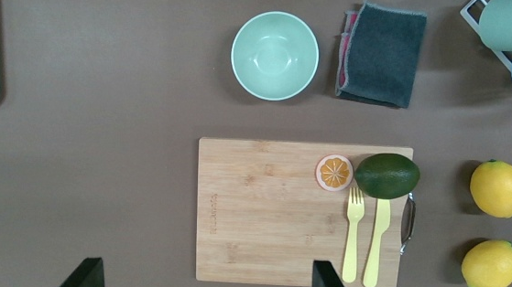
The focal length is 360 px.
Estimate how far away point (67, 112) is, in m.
0.562
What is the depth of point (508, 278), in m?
0.512
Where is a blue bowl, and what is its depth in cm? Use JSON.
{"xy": [274, 52], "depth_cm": 52.0}
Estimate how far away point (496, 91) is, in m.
0.531
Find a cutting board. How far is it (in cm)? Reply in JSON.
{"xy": [267, 220], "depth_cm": 56.2}
